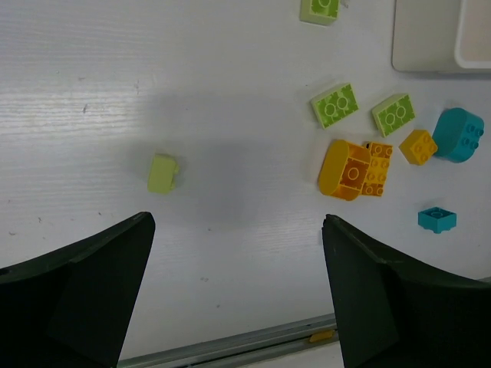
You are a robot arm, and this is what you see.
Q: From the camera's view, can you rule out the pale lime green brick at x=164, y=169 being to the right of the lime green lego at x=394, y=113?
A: yes
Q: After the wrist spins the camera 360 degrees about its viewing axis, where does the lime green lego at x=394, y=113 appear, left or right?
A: right
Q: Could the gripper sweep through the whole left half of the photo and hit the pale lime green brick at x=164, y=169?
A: yes
